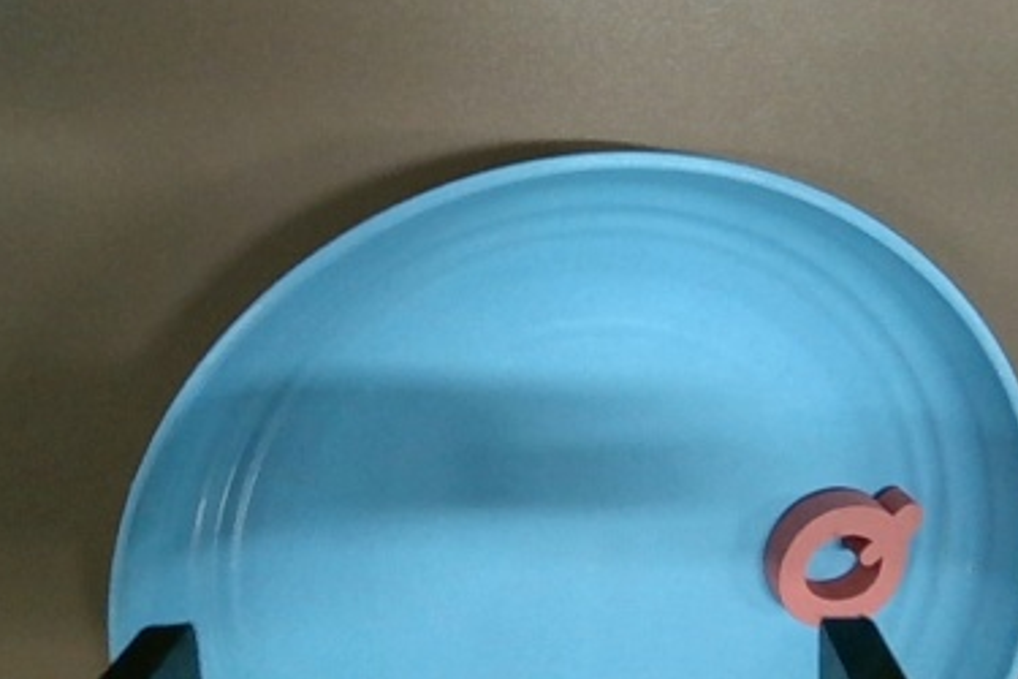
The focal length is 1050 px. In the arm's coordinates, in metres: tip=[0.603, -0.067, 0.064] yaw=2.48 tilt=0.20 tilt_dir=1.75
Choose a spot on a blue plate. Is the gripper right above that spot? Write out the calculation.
Blue plate: at (457, 503)
Going straight down, the gripper lands at: (481, 455)
Error right in the picture ≈ -0.006 m
Error up in the picture ≈ -0.011 m
Picture right, in the arm's axes = (cos(yaw), sin(yaw)) = (cos(2.48), sin(2.48)) = (-0.789, 0.614)
Picture up, in the arm's axes = (-sin(yaw), cos(yaw)) = (-0.614, -0.789)
Move = error right · picture right + error up · picture up = -0.006 · (-0.789, 0.614) + (-0.011) · (-0.614, -0.789) = (0.011, 0.005) m
Goal = tip + move = (0.603, -0.067) + (0.011, 0.005) = (0.614, -0.062) m
Length of the move = √(0.011² + 0.005²) = 0.012 m
Lined up (within 0.02 m)? 0.012 < 0.02, so yes
